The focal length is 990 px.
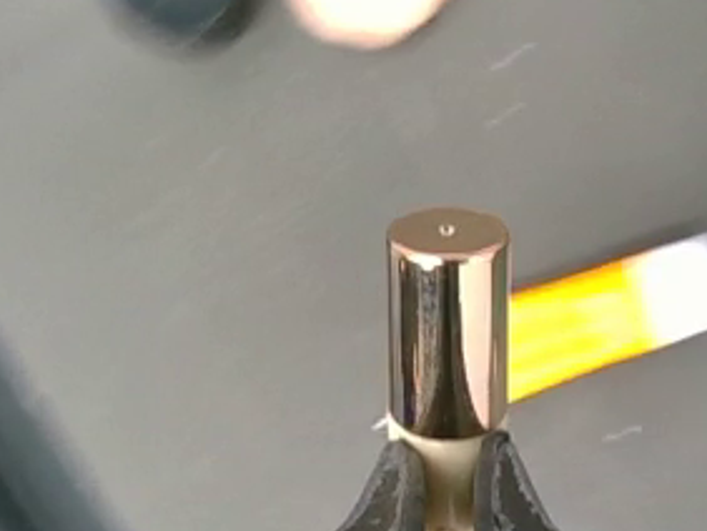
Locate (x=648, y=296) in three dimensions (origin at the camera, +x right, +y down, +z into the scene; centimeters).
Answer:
(10.8, 1.1, 35.1)

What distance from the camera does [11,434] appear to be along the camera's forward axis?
406mm

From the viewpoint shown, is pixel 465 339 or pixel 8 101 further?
pixel 8 101

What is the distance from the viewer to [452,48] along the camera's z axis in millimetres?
370

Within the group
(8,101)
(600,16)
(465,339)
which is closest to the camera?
(465,339)

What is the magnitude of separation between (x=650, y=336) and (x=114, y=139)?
0.215 metres

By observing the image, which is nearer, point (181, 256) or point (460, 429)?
point (460, 429)

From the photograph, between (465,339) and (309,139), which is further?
(309,139)

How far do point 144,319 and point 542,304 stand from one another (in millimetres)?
154

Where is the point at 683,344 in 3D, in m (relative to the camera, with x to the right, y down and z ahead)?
(0.128, 0.030, 0.368)

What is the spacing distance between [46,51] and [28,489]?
172 millimetres

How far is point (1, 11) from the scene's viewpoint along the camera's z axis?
390 millimetres

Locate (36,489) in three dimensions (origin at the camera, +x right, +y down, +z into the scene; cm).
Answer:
(-12.6, 9.1, 40.7)

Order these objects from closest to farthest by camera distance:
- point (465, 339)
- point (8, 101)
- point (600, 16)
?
point (465, 339) < point (600, 16) < point (8, 101)

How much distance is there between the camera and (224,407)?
0.392 meters

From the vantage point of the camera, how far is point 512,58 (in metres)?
0.368

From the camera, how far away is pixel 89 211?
392mm

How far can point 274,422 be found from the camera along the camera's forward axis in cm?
39.0

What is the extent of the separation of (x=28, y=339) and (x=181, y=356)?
0.060 m

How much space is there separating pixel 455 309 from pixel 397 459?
0.023 m

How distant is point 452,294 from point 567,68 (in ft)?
0.864

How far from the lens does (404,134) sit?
0.375m

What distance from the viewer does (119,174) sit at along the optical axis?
389 millimetres
